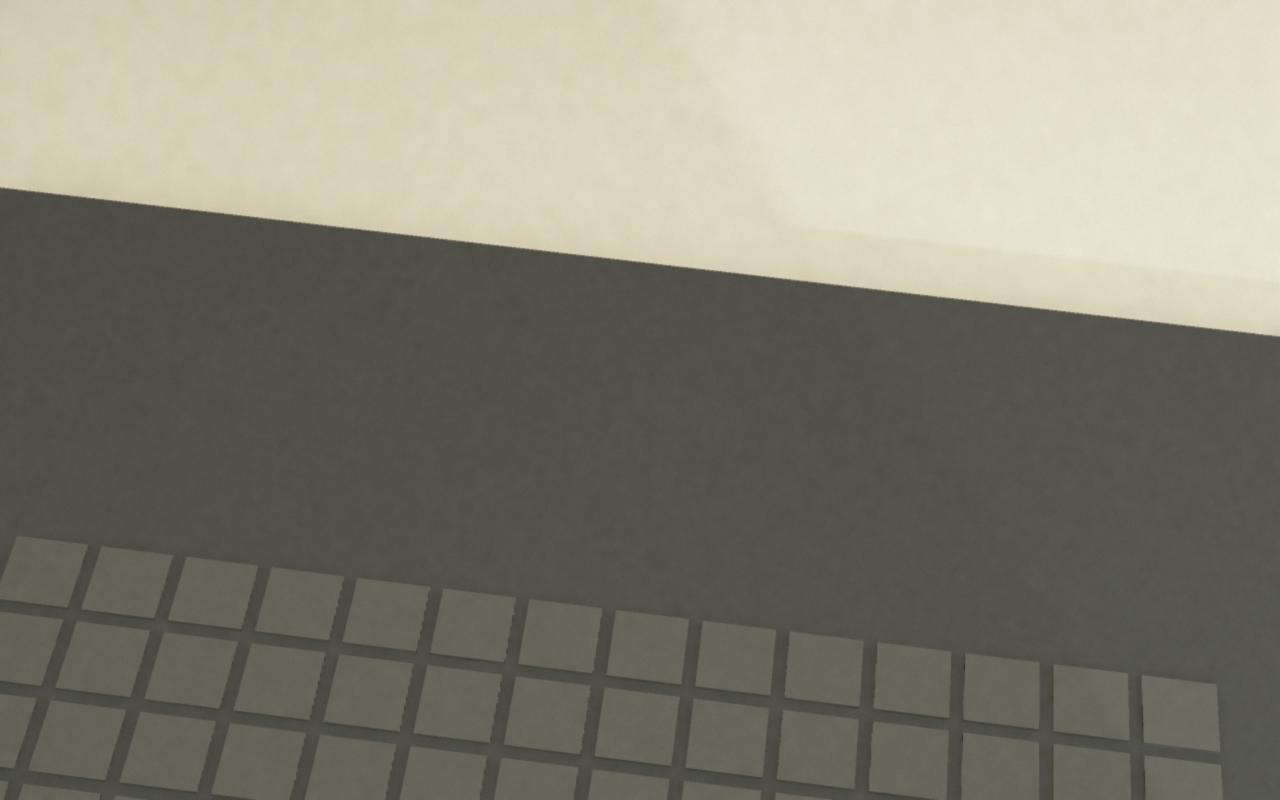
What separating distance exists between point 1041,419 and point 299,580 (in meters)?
0.176

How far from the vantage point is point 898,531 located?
44.7 cm

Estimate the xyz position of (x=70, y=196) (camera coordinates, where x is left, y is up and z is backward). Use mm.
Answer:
(142, 51, -496)

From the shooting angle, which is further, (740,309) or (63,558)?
(740,309)

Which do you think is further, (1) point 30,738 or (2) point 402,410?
(2) point 402,410

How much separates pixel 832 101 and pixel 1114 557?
0.161 m

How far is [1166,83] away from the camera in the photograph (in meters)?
0.550

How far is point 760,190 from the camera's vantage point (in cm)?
52.2

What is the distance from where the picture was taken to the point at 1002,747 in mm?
415

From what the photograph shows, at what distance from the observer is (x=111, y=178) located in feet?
1.693

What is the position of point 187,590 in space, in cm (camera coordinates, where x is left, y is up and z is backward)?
(9.8, -4.1, -43.0)

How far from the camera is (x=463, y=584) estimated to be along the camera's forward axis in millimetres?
435

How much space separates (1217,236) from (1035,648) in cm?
14.5

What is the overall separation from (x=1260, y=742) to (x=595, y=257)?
0.630ft

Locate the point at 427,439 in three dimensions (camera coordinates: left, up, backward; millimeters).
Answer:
(49, -9, -457)

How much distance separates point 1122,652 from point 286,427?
0.194 meters

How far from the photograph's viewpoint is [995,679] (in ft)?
1.393

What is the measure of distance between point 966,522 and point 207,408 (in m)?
0.176

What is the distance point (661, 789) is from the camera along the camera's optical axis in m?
0.407

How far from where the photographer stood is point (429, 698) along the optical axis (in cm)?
41.7

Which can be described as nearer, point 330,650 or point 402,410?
point 330,650
